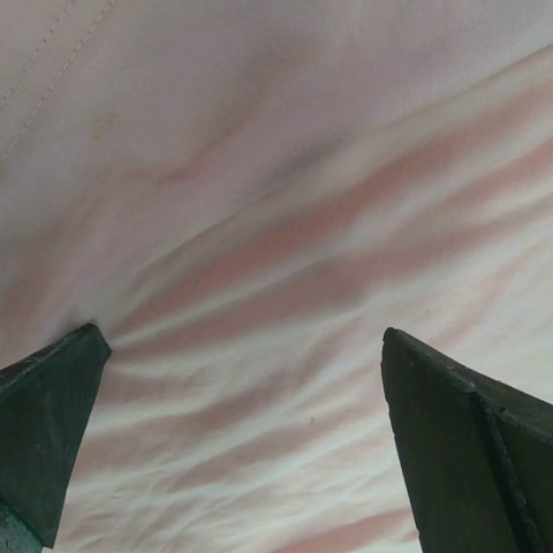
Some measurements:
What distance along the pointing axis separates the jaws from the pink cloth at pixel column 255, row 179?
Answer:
~3.3 centimetres
